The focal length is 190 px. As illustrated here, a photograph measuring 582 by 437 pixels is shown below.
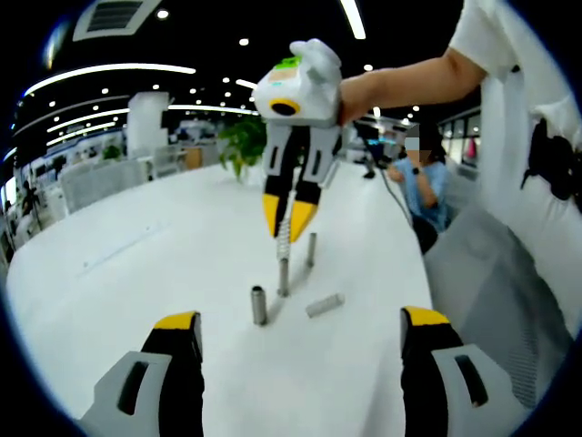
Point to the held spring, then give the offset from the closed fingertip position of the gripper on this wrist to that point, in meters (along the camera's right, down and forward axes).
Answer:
(286,240), offset (-0.015, -0.039, 0.099)

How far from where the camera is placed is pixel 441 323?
0.068 meters

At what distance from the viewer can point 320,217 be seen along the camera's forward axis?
1.661 ft

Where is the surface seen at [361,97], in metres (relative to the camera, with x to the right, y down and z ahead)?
(0.075, -0.147, 0.184)

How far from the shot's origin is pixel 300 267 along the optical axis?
314 mm

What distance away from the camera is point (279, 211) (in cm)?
21.3

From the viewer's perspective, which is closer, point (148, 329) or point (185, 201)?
point (148, 329)

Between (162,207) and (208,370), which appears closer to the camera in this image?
(208,370)

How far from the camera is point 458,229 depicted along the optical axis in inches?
11.00

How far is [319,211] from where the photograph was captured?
54.3cm

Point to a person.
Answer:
[427, 182]

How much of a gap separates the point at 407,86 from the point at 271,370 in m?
0.376

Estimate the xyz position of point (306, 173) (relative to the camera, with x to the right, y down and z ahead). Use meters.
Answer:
(0.009, -0.050, 0.193)

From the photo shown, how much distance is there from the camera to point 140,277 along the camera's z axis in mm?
232

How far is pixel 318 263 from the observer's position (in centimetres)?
32.5

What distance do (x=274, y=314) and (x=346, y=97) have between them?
27.0 cm

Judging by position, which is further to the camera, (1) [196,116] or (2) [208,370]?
(1) [196,116]

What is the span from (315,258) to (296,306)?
0.118 meters

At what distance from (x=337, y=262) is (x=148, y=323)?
12.35 inches
